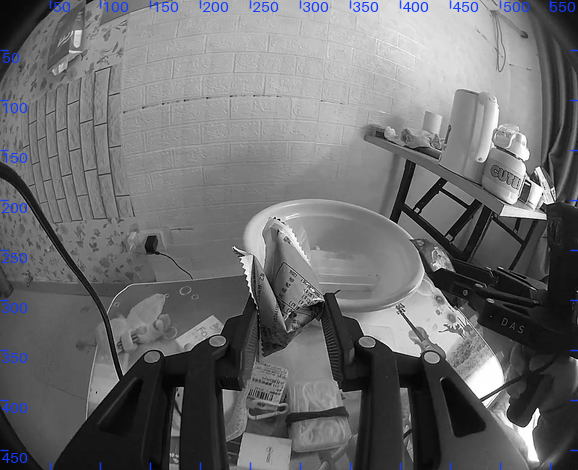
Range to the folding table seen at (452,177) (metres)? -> 0.399 m
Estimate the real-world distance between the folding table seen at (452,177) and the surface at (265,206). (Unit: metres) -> 0.631 m
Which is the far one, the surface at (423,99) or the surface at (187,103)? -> the surface at (423,99)
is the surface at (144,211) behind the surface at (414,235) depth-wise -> no
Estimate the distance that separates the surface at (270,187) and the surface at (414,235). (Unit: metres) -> 0.846 m
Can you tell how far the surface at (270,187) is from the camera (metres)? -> 0.779 m
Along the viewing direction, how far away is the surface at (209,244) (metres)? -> 0.856 m
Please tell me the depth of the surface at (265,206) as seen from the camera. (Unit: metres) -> 0.820 m
